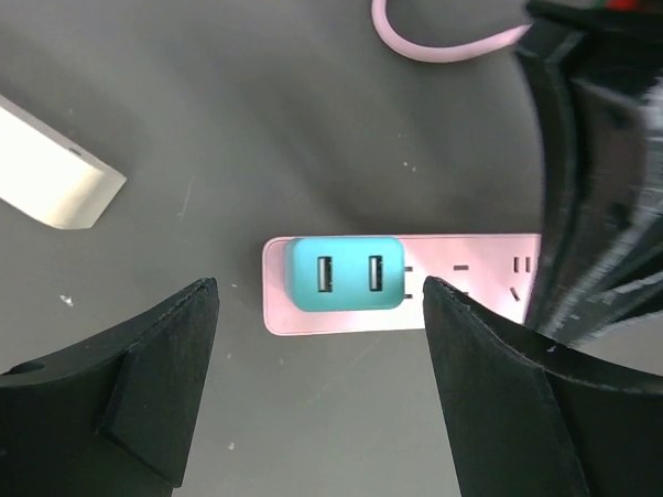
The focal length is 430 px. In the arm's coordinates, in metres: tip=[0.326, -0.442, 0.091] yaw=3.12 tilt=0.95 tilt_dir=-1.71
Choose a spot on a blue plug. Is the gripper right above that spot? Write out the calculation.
Blue plug: at (336, 273)
Going straight down, the gripper lands at: (319, 288)
Error right in the picture ≈ 0.006 m
Error up in the picture ≈ 0.005 m
Picture right, in the arm's axes = (cos(yaw), sin(yaw)) = (cos(3.12), sin(3.12)) = (-1.000, 0.022)
Picture up, in the arm's axes = (-sin(yaw), cos(yaw)) = (-0.022, -1.000)
Move = error right * picture right + error up * picture up = 0.006 * (-1.000, 0.022) + 0.005 * (-0.022, -1.000) = (-0.006, -0.005) m
Goal = tip + move = (0.326, -0.442) + (-0.006, -0.005) = (0.320, -0.447) m
Length of the move = sqrt((-0.006)^2 + (-0.005)^2) = 0.008 m
Lined up (within 0.02 m)? 0.008 < 0.02, so yes
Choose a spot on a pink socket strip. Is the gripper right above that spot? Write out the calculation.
Pink socket strip: at (490, 266)
Going straight down, the gripper lands at: (319, 288)
Error right in the picture ≈ 0.090 m
Error up in the picture ≈ 0.007 m
Picture right, in the arm's axes = (cos(yaw), sin(yaw)) = (cos(3.12), sin(3.12)) = (-1.000, 0.022)
Picture up, in the arm's axes = (-sin(yaw), cos(yaw)) = (-0.022, -1.000)
Move = error right * picture right + error up * picture up = 0.090 * (-1.000, 0.022) + 0.007 * (-0.022, -1.000) = (-0.090, -0.005) m
Goal = tip + move = (0.326, -0.442) + (-0.090, -0.005) = (0.236, -0.447) m
Length of the move = sqrt((-0.090)^2 + (-0.005)^2) = 0.090 m
Lined up (within 0.02 m)? 0.090 >= 0.02, so no
